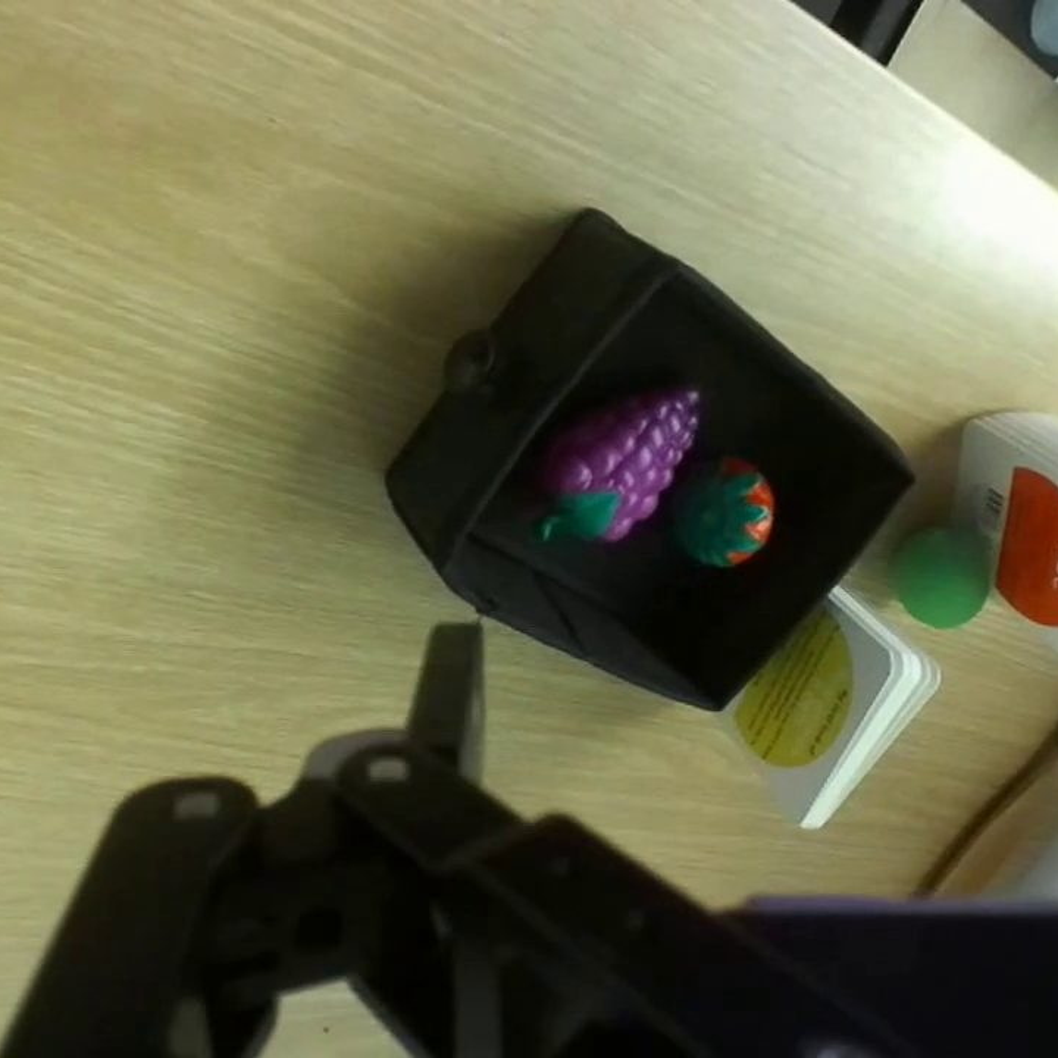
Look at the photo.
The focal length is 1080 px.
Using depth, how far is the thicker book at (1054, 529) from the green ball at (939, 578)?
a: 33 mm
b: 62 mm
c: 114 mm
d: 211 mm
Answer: b
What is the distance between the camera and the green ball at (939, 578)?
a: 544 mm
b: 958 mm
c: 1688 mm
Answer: a
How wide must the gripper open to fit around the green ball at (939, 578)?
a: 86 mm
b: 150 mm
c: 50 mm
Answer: c
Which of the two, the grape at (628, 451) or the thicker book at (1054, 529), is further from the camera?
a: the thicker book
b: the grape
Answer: a
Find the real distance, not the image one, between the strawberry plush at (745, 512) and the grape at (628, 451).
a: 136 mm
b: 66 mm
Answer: b
